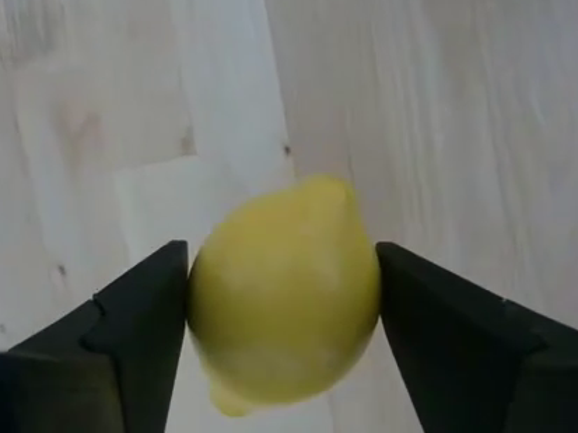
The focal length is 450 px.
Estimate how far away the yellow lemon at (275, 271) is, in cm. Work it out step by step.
Real size ≈ 4.0 cm
Edges: (252, 201), (315, 392)
Size in pixels = √((315 − 252)² + (392 − 201)²) = 201 px
Distance from the camera = focal length × real size ÷ size in pixels = 450 × 4.0 ÷ 201 = 9.0 cm
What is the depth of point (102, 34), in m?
0.229
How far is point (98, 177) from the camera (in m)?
0.234
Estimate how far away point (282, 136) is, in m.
0.220
